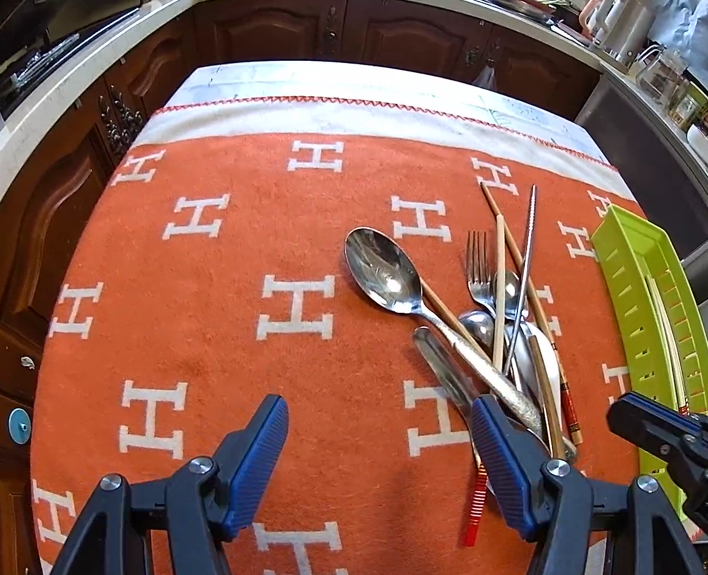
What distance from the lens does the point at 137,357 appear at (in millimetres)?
174

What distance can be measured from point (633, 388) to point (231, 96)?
0.518 meters

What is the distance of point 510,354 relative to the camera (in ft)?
0.614

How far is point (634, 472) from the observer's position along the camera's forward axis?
16.3 centimetres

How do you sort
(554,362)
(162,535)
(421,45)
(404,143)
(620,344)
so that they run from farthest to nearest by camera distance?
1. (421,45)
2. (404,143)
3. (620,344)
4. (554,362)
5. (162,535)

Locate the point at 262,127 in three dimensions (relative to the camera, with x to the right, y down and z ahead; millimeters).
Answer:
(-92, -161, 295)

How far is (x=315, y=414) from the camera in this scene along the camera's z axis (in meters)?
0.173

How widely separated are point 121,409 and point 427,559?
20.0 cm

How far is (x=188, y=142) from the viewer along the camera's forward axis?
276mm

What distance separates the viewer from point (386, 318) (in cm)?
20.8

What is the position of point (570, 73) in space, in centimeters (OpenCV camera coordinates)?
(61.3, -65.3, 66.4)

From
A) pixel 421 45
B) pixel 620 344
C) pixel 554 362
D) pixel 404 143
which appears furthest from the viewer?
pixel 421 45

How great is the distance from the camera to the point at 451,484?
15.9 cm

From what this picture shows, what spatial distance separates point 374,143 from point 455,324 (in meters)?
0.194

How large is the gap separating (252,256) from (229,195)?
6.6 centimetres

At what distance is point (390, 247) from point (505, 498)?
0.562 feet

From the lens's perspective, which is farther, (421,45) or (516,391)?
(421,45)

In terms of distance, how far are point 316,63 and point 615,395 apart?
53.4 centimetres

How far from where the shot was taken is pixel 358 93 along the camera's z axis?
0.356 meters

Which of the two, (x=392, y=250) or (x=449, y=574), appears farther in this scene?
(x=392, y=250)

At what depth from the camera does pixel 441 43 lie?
654 mm

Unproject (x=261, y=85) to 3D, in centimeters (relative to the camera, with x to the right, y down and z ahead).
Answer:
(-11.9, -25.7, 35.2)

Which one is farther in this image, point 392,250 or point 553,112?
point 553,112
